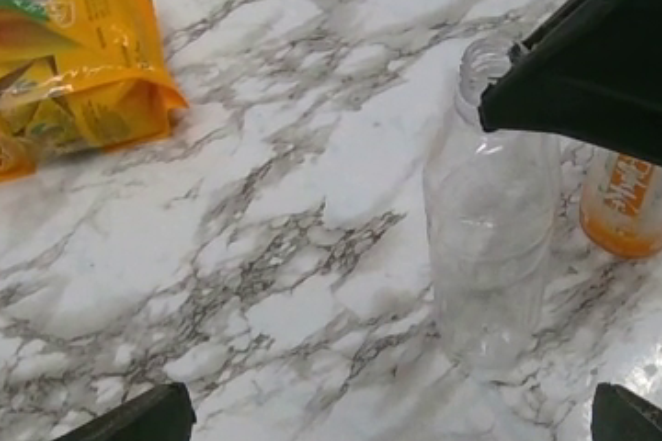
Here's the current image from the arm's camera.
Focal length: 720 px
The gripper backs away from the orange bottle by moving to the left.
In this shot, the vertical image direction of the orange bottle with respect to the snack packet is down.
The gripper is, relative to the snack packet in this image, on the right.
